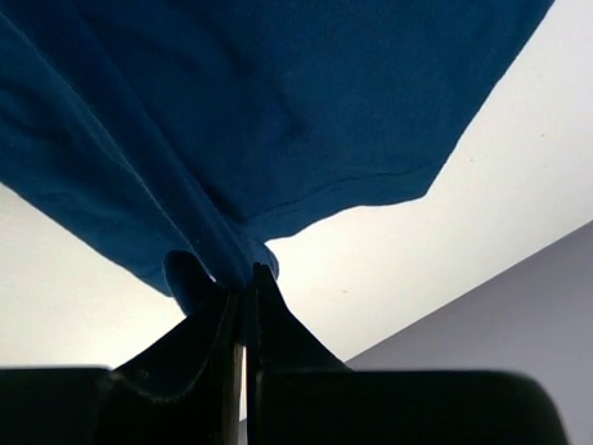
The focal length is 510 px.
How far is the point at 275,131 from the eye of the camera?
0.616ft

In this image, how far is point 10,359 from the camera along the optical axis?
276 mm

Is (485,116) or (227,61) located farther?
(485,116)

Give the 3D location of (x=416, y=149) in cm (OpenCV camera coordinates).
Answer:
(5.0, -3.1, 21.6)

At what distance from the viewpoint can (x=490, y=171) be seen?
0.915 feet

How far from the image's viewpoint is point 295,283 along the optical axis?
1.017ft

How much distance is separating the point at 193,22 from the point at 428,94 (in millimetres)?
95

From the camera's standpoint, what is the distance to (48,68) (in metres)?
0.137

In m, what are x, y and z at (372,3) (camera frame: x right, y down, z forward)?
(0.023, -0.068, 0.156)

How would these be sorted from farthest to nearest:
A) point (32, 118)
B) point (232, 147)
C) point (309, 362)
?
point (232, 147) > point (32, 118) > point (309, 362)

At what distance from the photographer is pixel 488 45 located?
0.615ft

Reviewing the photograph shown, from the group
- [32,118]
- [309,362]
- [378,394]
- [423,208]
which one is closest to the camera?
[378,394]

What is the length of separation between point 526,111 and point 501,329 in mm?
237

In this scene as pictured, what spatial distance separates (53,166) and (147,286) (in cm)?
10.7

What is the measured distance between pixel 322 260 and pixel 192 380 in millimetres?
232

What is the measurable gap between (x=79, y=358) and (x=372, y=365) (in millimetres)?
272

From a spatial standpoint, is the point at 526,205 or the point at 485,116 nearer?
the point at 485,116

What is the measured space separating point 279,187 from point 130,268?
0.078m

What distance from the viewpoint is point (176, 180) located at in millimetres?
157

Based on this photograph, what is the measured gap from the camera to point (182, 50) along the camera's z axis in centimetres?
15.2

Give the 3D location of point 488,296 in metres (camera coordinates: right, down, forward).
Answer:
(0.160, 0.062, 0.437)

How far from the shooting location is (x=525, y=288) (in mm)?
424
